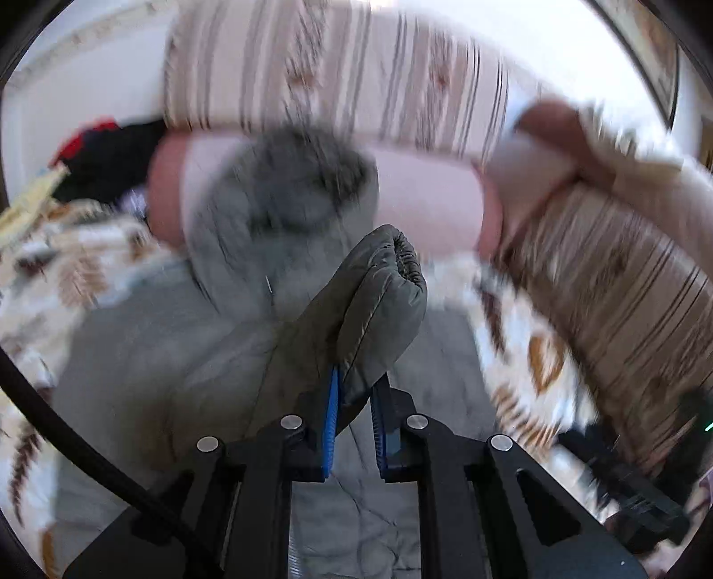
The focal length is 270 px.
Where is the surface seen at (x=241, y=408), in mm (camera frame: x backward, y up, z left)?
(-221, -101, 104)

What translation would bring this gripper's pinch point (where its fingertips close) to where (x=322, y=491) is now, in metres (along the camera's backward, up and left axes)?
(-0.055, -0.126, 0.027)

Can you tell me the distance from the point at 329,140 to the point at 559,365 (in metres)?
0.555

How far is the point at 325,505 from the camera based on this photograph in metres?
0.177

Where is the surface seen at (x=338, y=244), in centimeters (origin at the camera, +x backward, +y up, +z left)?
(-37.3, 7.4, 2.2)

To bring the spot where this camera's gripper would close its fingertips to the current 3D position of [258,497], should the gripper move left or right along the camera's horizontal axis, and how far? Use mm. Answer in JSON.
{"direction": "left", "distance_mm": 21}

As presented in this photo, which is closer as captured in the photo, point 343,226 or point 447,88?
point 343,226

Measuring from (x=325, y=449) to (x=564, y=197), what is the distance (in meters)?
0.752

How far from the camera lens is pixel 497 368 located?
36.5 cm

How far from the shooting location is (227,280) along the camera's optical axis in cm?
30.8

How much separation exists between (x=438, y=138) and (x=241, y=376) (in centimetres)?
58.4

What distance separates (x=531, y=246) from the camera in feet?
1.914

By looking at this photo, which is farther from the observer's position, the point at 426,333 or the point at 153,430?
the point at 426,333

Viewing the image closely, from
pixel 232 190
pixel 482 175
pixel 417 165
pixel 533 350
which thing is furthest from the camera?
pixel 482 175

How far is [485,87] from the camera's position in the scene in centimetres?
44.6

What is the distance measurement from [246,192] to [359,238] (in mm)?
169

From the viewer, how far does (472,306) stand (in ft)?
1.516

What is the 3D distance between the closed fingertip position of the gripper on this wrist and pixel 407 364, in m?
0.189

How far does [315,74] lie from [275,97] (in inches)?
3.30

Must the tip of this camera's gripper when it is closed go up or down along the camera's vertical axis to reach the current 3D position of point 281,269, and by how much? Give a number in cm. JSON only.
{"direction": "up", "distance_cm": 7.4}

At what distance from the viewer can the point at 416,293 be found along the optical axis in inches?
4.19

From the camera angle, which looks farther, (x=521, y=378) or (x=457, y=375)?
(x=521, y=378)

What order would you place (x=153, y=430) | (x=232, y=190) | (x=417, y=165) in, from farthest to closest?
(x=417, y=165) → (x=232, y=190) → (x=153, y=430)

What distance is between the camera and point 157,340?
24.0 centimetres

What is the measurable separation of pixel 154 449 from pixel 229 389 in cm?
9.7

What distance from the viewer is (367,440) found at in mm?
231

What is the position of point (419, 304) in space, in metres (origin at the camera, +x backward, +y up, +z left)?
(-0.105, -0.003, -0.025)
